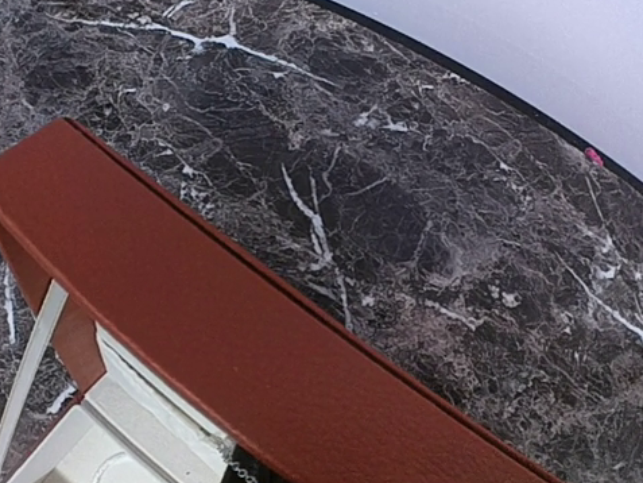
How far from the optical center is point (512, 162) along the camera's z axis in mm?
363

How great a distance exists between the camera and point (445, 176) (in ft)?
1.142

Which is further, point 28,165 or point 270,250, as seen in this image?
point 270,250

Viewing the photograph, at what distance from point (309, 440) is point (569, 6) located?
14.81 inches

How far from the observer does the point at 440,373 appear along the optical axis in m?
0.297

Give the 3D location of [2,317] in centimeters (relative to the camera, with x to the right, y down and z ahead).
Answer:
(-21.8, 5.6, 26.3)

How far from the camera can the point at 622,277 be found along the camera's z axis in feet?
1.125

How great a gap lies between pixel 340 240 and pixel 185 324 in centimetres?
24.6

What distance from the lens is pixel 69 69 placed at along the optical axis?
0.337m

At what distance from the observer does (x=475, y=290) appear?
320mm

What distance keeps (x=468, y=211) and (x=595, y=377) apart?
168 millimetres

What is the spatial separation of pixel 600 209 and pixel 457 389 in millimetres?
210

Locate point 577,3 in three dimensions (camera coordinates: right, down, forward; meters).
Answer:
(0.209, -0.182, 0.296)

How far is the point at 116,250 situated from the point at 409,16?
1.308 feet

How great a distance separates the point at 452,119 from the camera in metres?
0.368

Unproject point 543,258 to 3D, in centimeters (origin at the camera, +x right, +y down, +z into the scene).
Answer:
(17.6, 1.5, 33.7)

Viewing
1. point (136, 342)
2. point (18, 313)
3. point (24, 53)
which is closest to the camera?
point (136, 342)

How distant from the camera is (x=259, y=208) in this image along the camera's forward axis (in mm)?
318

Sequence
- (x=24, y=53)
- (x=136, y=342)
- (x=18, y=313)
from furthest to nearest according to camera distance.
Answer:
(x=24, y=53)
(x=18, y=313)
(x=136, y=342)

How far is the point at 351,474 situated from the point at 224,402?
0.024m

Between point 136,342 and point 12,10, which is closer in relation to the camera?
point 136,342

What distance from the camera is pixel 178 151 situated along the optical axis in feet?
1.063

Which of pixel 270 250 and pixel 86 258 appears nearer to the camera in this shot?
pixel 86 258
